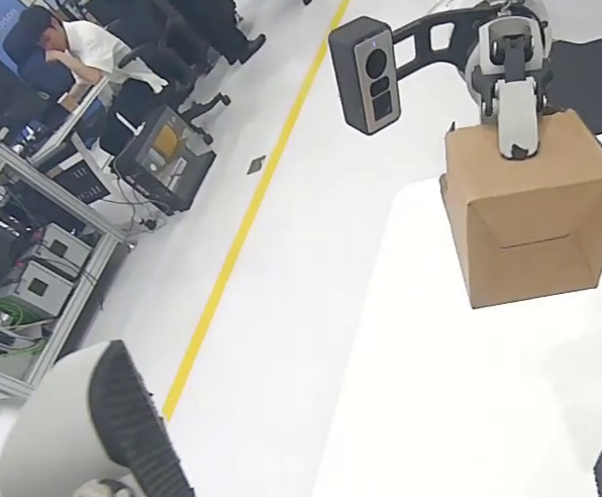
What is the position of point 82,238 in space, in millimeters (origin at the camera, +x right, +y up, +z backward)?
(-1404, 46, -3414)

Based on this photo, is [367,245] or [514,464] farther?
[367,245]

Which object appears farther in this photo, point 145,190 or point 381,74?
point 145,190

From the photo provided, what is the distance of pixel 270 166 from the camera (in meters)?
2.954

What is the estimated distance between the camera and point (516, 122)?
0.962 ft

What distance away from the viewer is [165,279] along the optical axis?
296.2 cm

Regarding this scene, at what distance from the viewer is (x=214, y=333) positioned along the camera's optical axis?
2.310 m

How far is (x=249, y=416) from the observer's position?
1834 millimetres

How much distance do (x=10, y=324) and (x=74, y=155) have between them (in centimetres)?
113.0

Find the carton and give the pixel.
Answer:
(532, 218)

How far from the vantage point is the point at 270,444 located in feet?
5.512

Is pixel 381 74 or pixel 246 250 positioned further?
pixel 246 250

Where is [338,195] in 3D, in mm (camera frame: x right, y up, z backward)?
(178, 240, -2342)

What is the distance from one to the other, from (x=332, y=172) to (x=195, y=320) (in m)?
0.995

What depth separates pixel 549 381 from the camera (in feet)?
1.785

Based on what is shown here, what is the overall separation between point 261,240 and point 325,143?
62.8cm

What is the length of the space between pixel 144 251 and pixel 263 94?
4.373ft

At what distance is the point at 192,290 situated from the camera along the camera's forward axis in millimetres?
2673
